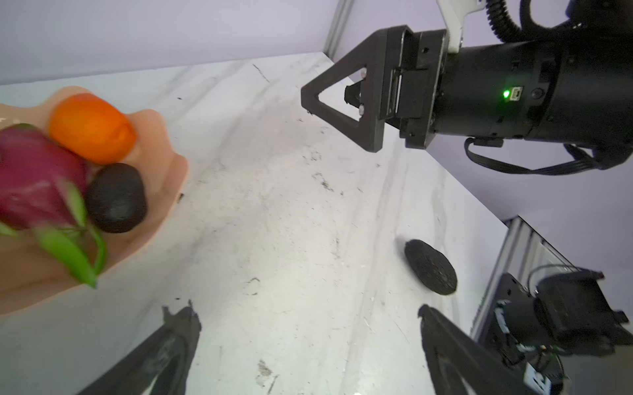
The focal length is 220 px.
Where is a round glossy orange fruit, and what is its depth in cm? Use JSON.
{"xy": [89, 126], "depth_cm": 24.5}
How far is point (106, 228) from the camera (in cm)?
23.7
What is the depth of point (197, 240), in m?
0.301
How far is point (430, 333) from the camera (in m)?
0.090
